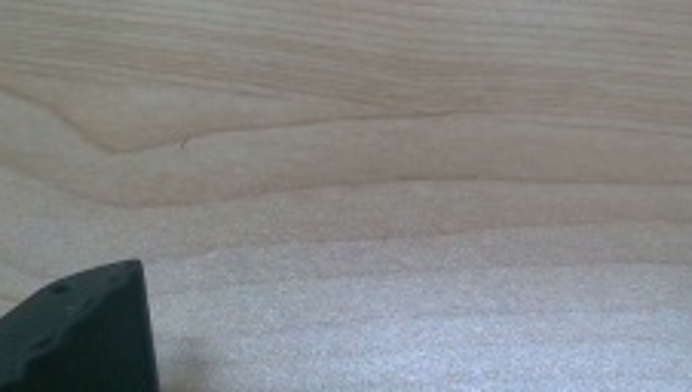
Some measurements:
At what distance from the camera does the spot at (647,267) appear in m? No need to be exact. 0.10 m.
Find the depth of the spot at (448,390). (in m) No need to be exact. 0.10 m.
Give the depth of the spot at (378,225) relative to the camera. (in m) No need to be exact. 0.11 m.
